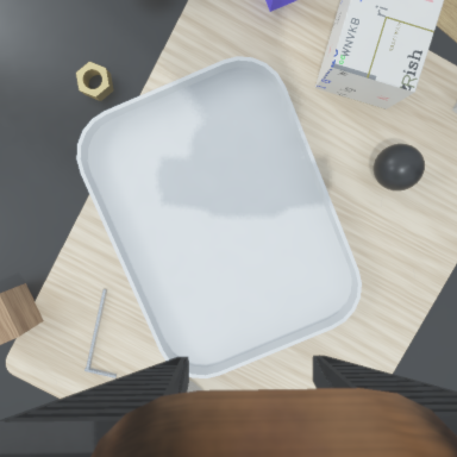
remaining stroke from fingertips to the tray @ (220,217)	19.9 cm
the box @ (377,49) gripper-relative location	10.6 cm right, 17.2 cm up, 15.2 cm forward
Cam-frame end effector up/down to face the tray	Up
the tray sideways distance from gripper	1.2 cm left
